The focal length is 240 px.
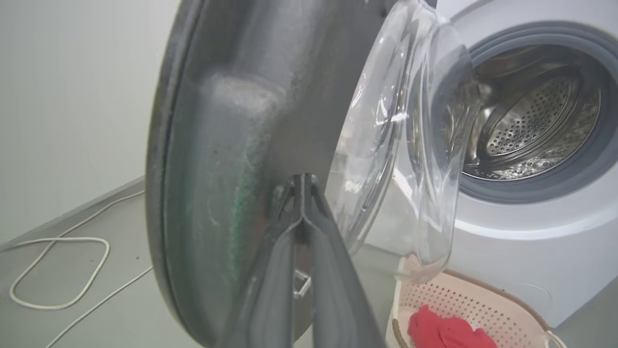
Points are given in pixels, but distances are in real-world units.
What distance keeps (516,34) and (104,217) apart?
1260 millimetres

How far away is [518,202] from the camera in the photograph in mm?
494

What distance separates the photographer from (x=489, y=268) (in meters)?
0.567

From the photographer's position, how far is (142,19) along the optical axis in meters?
0.728

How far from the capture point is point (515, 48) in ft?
1.284

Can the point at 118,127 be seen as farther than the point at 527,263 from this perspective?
Yes

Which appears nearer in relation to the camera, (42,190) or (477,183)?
(477,183)

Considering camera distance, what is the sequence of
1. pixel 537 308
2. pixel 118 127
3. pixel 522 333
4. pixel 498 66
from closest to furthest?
pixel 522 333
pixel 537 308
pixel 498 66
pixel 118 127

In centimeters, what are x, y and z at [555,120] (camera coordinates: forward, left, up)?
(63.5, -70.1, 13.6)

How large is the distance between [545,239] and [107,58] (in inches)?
49.28

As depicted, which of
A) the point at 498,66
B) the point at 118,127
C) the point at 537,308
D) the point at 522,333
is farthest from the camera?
the point at 118,127

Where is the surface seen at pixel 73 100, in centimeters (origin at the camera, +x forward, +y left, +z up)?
(68.0, 70.6, 20.6)

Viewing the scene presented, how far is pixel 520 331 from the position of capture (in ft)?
1.572

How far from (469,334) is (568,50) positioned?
0.576m

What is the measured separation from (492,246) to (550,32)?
44.5cm

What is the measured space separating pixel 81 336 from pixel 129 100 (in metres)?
0.701

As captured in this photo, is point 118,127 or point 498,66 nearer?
point 498,66

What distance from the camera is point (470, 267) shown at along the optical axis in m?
0.586

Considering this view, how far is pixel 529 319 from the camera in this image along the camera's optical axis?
46.8 centimetres

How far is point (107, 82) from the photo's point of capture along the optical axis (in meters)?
0.737

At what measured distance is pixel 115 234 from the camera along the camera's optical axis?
778mm

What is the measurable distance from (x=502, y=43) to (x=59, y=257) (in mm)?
1235

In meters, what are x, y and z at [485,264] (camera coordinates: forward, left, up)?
(0.568, -0.436, -0.236)
